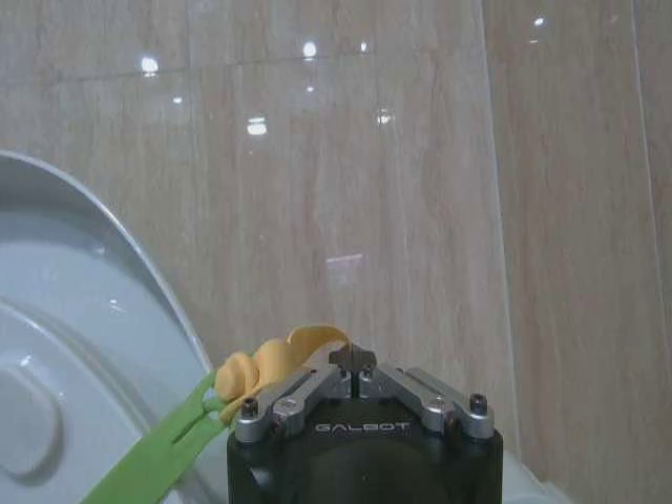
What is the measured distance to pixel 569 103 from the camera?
0.42 meters

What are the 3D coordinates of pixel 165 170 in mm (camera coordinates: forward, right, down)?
(519, -268, -97)

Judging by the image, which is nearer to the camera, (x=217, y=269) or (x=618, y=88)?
(x=618, y=88)

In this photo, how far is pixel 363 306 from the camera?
0.50 m

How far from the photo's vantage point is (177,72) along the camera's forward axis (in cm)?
52.9

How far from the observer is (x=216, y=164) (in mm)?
522

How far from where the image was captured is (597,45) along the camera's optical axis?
0.38 m

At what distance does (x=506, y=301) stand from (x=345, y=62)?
368mm

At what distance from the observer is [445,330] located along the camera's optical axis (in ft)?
1.63

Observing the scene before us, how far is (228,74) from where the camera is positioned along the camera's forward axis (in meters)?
0.53

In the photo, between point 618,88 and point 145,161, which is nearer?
point 618,88

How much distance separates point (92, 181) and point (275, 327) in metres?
0.33

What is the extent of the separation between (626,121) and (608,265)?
0.11 meters

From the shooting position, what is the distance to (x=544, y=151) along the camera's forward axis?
46.5cm

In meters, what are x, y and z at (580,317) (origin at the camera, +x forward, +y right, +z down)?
(0.415, 0.293, 0.057)

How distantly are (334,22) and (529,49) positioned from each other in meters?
0.29

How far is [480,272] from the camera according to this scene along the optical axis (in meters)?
0.51

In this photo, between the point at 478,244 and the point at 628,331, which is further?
the point at 478,244

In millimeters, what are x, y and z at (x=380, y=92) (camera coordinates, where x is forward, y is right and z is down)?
(535, 63, -191)

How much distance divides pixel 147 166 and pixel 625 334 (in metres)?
0.64

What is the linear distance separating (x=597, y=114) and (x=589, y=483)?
0.33m
